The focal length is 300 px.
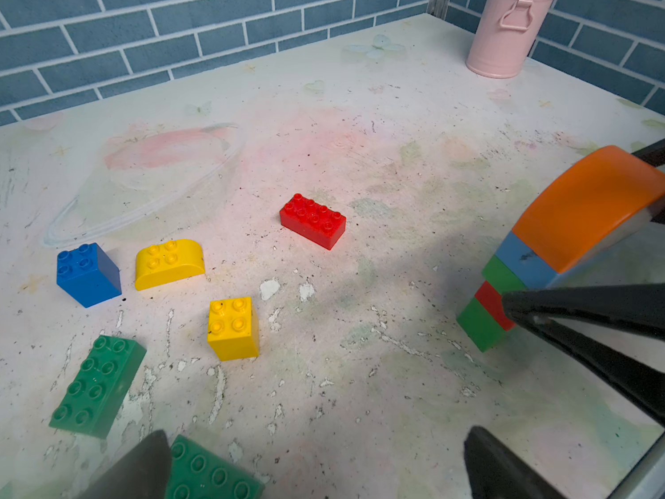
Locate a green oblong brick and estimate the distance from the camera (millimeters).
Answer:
(214, 480), 173 millimeters

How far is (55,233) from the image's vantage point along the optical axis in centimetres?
31.6

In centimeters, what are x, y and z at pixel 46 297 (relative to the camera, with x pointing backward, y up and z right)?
(-26.8, -4.3, -27.1)

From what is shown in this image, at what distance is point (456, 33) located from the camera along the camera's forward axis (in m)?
0.668

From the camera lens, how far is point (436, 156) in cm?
40.5

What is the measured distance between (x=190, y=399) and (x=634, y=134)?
62.8cm

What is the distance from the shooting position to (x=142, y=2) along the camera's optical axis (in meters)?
0.480

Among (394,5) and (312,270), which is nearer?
(312,270)

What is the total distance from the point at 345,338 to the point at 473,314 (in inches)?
4.05

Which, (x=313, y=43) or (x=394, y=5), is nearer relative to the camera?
(x=313, y=43)

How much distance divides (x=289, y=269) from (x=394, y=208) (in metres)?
0.138

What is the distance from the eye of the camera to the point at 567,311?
0.467 feet

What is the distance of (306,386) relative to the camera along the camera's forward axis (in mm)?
229

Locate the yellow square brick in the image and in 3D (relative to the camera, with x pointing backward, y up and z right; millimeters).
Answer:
(233, 328), at (-214, -55, -73)

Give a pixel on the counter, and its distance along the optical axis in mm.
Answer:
(362, 115), 463 mm

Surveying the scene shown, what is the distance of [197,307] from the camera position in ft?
0.869

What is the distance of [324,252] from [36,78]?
0.550 metres

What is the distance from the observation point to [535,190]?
371mm

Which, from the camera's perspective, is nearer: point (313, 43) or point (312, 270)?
point (312, 270)

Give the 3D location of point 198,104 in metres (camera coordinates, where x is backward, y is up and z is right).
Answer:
(-0.480, 0.216, -0.217)
